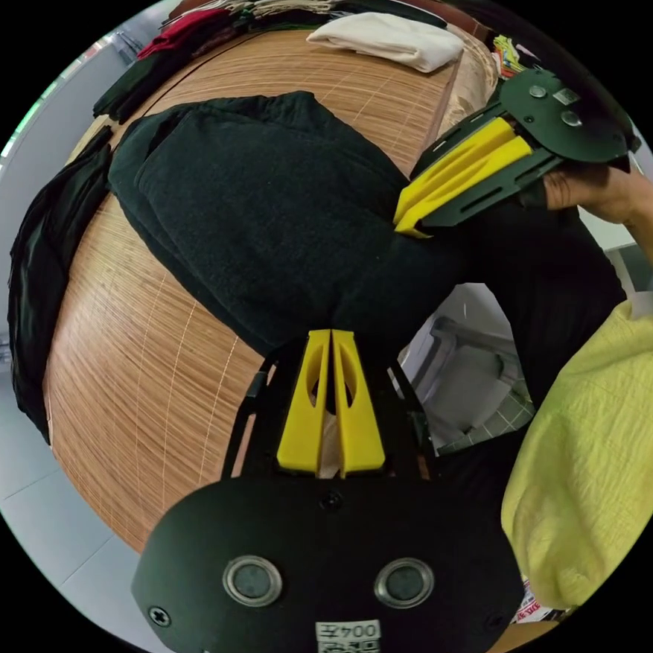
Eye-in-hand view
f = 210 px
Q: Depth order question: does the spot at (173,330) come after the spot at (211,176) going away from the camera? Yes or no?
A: yes
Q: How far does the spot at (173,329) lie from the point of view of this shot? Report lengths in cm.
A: 24.3
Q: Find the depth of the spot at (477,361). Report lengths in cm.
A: 79.9
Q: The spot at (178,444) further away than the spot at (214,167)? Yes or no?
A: yes
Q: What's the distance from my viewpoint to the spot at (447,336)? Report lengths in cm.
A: 70.7
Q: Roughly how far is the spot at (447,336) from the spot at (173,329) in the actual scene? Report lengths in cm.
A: 80.9
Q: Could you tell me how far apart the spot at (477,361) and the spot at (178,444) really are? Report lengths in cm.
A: 107.6
